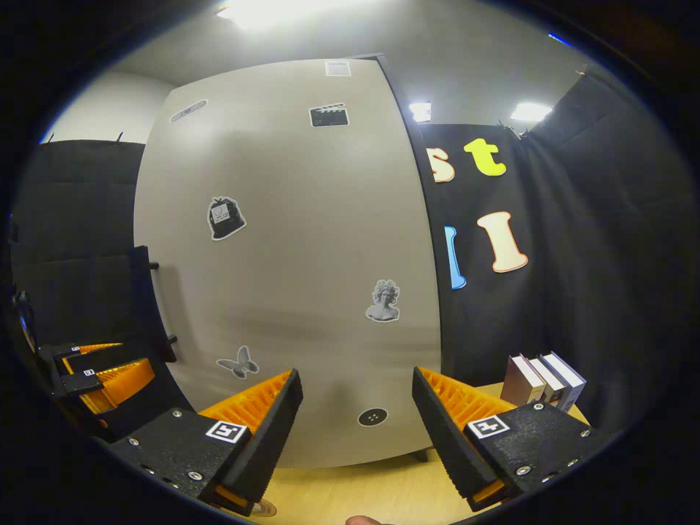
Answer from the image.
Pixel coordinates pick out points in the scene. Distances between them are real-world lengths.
From the point at [548, 278] to the point at [546, 228] it is 24.3 cm.
The distance from the camera to the point at [548, 278] is 66.7 cm.
The depth of the point at [233, 423] is 6.9 cm.
Between the point at [445, 394] and the point at [546, 228], the one closer to the camera is the point at [445, 394].
The point at [362, 138] lies at a distance from the point at [475, 320] of about 76.7 cm.
Along the optical axis, the point at [475, 320] is offset behind the point at [362, 138] by 46.9 cm.
